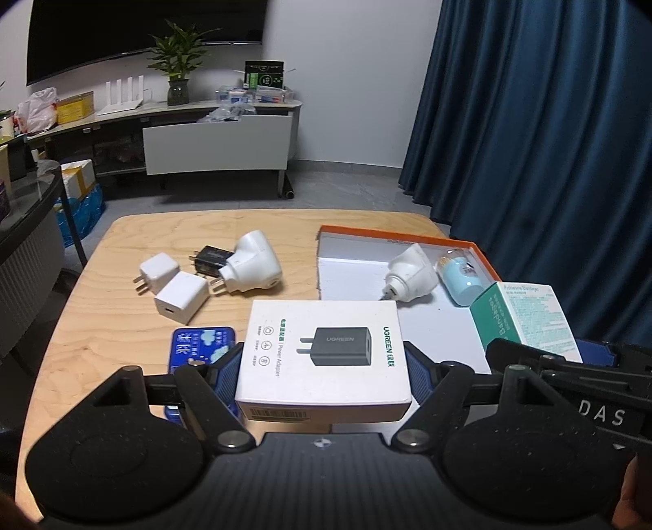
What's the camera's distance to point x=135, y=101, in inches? 43.0
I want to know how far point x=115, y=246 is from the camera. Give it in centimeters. 36.8
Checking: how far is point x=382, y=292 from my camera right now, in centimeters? 36.4
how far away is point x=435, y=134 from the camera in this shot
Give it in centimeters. 131.8
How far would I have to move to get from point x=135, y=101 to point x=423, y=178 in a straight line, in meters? 1.530
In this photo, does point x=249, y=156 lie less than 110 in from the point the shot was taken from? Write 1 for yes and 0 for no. 1
